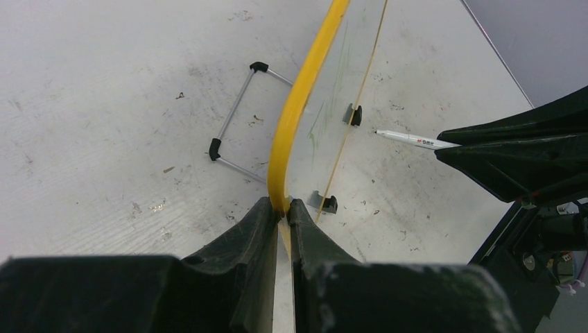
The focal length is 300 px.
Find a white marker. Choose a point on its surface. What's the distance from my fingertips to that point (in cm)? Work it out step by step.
Where the fingertips would meet: at (282, 204), depth ≈ 14.9 cm
White marker: at (429, 143), depth ≈ 27.9 cm
Forward = object depth - fingertip depth = 27.9 - 14.9 = 13.0 cm
Right of the fingertips ≈ 13.3 cm
Down from the fingertips ≈ -4.2 cm
Straight-line distance = √(forward² + right² + down²) = √(13.0² + 13.3² + (-4.2)²) = 19.1 cm
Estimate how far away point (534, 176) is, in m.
0.249
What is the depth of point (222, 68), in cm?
39.0
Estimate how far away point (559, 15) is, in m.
0.608
